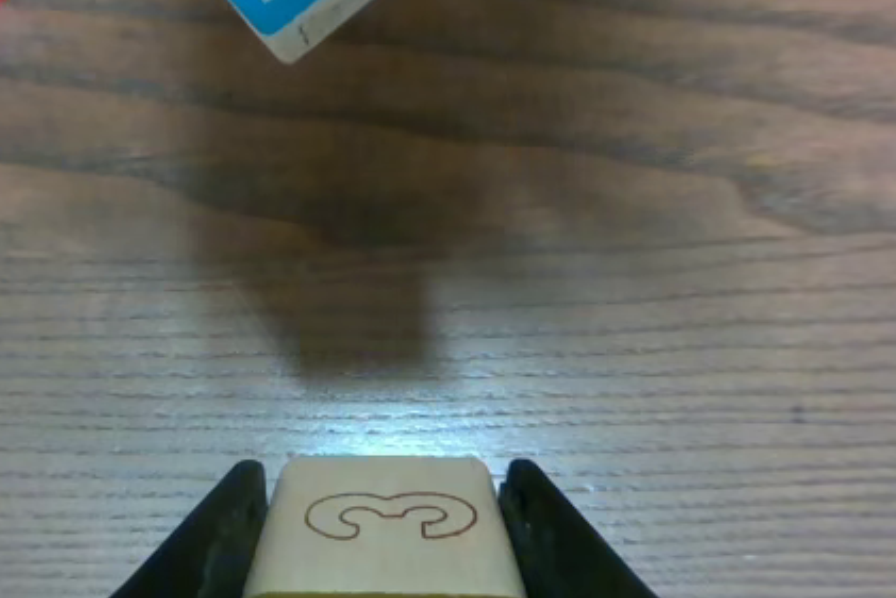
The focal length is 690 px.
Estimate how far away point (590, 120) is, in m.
0.127
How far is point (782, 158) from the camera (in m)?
0.129
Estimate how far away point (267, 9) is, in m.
0.094
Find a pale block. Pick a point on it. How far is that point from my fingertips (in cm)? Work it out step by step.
Where the fingertips would meet: at (365, 503), depth ≈ 9.5 cm
Pale block: at (384, 556), depth ≈ 7.4 cm
Ahead = object depth - fingertip depth = 7.4 - 9.5 = -2.1 cm
Right of the fingertips ≈ 0.2 cm
Down from the fingertips ≈ -0.2 cm
Total distance = √(ahead² + right² + down²) = √((-2.1)² + 0.2² + (-0.2)²) = 2.1 cm
